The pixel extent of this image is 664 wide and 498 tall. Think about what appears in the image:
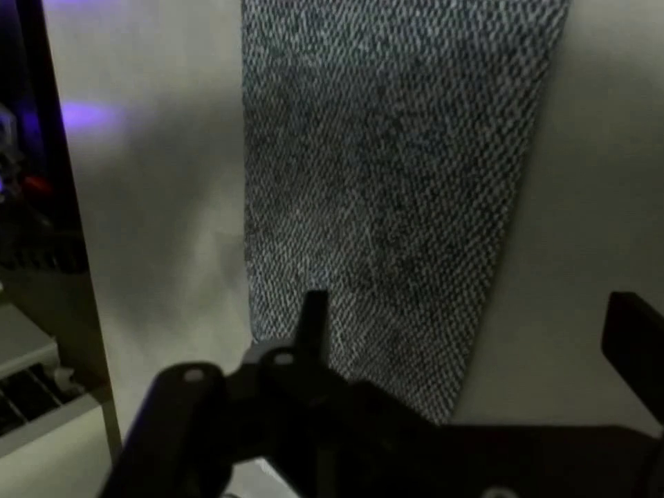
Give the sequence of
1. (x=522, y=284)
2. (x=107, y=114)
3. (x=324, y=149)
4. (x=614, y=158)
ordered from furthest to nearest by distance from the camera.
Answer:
(x=107, y=114)
(x=324, y=149)
(x=522, y=284)
(x=614, y=158)

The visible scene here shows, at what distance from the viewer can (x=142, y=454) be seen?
0.290ft

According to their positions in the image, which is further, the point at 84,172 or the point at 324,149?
the point at 84,172

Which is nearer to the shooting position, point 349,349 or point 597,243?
point 597,243

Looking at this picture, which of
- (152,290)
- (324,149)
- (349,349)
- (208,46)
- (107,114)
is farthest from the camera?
(152,290)

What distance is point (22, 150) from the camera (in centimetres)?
51.9

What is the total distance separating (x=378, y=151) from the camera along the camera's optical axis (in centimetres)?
21.4

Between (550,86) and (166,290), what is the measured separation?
32.0 centimetres

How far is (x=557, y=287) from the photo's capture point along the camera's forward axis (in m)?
0.197

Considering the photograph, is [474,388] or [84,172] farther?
[84,172]

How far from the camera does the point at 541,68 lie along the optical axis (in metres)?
0.165

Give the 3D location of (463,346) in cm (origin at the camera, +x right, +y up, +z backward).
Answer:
(5.9, -4.4, -22.2)

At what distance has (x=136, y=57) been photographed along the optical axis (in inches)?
13.12

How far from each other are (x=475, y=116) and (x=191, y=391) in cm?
13.4

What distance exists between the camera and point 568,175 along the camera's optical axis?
7.15 inches

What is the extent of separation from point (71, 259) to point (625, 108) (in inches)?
20.05

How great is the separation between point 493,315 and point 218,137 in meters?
0.187

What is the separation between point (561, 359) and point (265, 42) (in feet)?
0.627

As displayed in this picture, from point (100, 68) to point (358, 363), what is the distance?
0.272 meters

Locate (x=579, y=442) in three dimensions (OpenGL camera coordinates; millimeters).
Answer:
(45, -35, -88)

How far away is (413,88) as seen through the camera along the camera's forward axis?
0.192m

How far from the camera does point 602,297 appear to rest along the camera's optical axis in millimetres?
186

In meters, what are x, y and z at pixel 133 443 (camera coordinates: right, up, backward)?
(-0.034, -0.034, -0.091)
